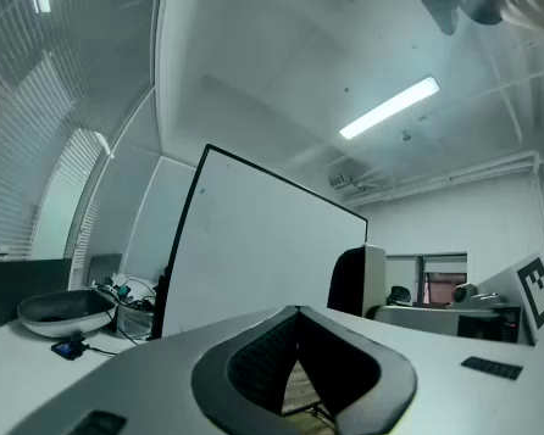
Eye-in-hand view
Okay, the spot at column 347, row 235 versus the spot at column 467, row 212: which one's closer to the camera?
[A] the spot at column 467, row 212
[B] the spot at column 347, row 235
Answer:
[B]
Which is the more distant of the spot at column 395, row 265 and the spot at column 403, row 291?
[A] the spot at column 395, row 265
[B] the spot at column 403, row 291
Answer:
[A]
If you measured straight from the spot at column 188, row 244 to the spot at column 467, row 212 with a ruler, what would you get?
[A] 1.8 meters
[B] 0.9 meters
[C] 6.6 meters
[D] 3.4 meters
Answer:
[D]
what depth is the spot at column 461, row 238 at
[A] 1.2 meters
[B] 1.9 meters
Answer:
[B]
